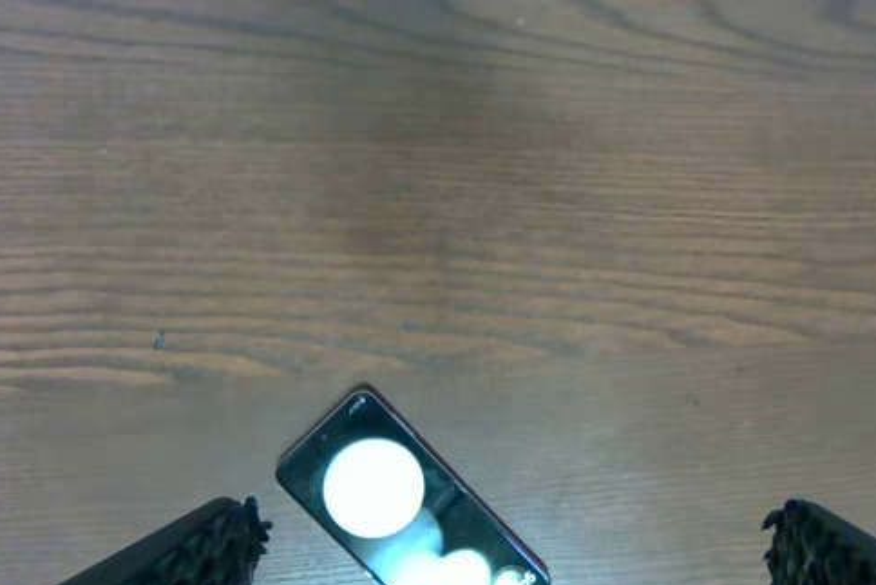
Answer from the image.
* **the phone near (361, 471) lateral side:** left
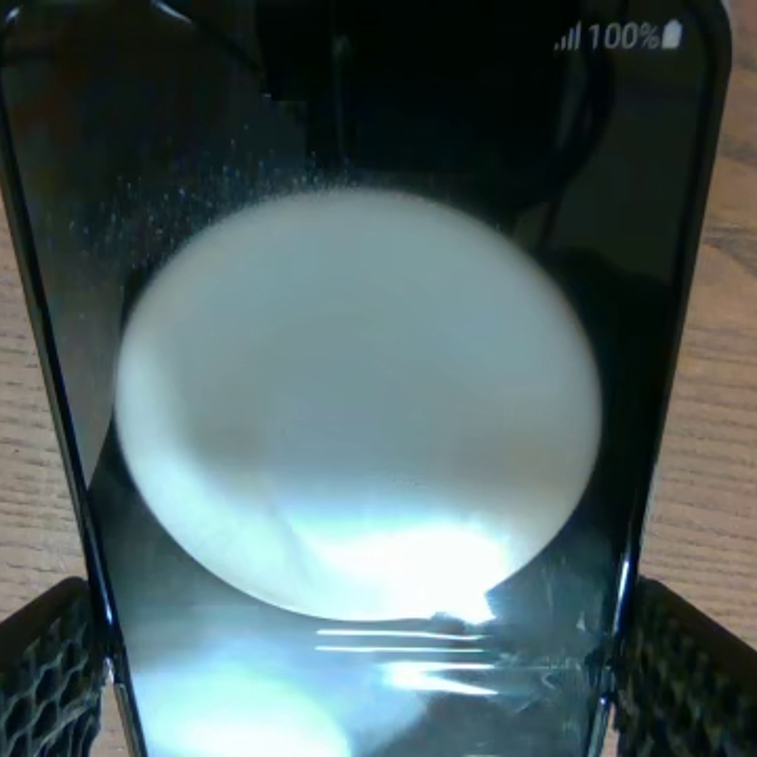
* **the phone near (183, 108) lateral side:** left
